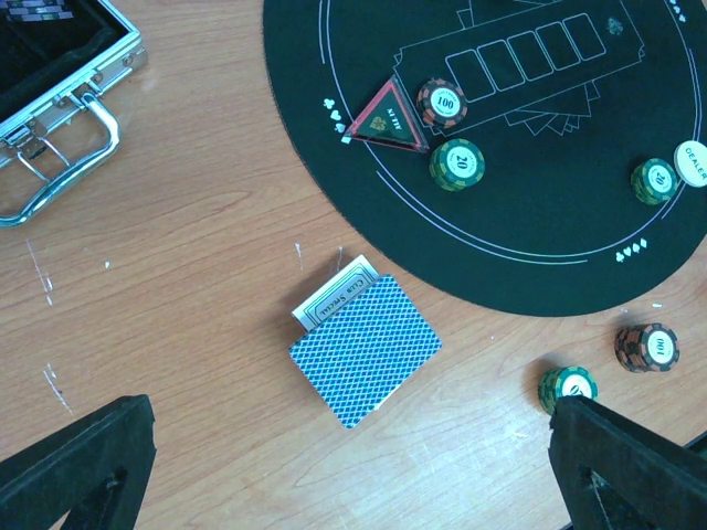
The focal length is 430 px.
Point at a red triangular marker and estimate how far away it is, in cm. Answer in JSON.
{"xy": [387, 122], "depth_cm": 35.1}
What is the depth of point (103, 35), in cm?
28.4
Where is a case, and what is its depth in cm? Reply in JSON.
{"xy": [62, 63], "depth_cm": 27.1}
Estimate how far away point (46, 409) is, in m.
0.265
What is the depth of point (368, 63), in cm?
36.0
